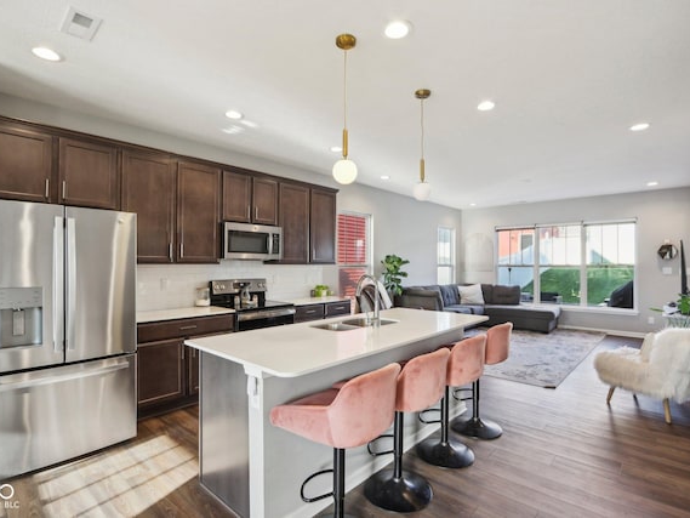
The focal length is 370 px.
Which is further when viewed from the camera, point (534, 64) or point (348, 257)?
point (348, 257)

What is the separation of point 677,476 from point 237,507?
2.82 metres

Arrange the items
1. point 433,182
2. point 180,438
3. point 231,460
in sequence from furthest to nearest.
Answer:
1. point 433,182
2. point 180,438
3. point 231,460

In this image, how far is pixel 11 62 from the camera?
8.31 feet

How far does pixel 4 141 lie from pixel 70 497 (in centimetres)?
254

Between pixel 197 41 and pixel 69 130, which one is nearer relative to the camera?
pixel 197 41

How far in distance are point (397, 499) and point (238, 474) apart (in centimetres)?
93

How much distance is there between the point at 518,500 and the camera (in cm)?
215

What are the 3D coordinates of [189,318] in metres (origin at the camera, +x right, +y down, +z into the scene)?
(-1.47, 0.56, 3.51)

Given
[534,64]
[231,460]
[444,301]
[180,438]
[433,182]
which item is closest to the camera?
[231,460]

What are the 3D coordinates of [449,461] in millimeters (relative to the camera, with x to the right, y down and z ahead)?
(727, 1408, 2536)

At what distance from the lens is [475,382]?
3042 millimetres

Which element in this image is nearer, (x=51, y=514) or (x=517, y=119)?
(x=51, y=514)

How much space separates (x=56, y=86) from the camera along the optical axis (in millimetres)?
2873

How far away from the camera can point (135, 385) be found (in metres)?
3.01

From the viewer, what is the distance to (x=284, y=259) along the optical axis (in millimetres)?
4781

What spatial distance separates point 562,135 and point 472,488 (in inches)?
137

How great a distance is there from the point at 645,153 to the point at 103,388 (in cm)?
617

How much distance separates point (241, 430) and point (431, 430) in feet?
5.61

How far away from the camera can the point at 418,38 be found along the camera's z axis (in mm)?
2178

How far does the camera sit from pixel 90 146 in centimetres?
319

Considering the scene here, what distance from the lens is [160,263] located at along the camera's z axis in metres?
3.64

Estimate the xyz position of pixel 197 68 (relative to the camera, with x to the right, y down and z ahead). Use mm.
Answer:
(-1031, -1329, 2579)
